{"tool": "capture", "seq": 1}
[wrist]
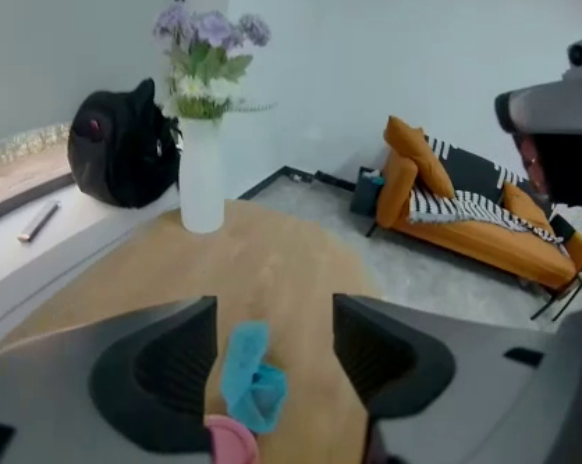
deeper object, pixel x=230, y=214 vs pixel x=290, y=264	pixel x=230, y=214
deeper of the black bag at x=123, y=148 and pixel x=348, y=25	pixel x=348, y=25
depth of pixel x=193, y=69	223 millimeters
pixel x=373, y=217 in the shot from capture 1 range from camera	1461 millimeters
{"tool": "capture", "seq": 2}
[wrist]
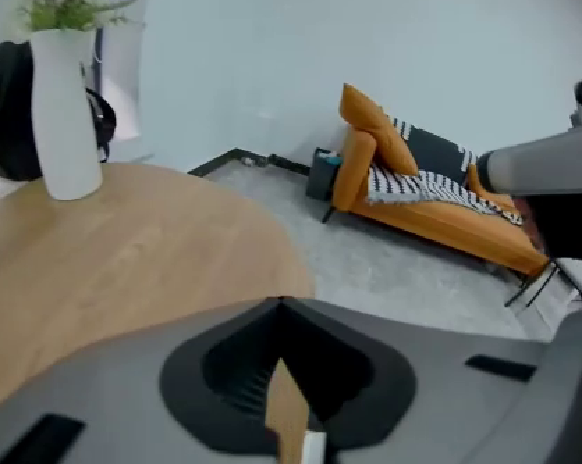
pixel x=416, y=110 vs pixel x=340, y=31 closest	pixel x=340, y=31
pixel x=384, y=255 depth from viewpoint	1079 millimeters
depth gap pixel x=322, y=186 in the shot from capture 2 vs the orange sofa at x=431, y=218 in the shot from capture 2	369 millimeters
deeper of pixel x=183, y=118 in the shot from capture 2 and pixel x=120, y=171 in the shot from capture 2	pixel x=183, y=118 in the shot from capture 2
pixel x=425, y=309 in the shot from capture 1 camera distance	913 millimeters
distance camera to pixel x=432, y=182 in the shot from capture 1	964 millimeters
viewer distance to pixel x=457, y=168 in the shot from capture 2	1269 millimeters
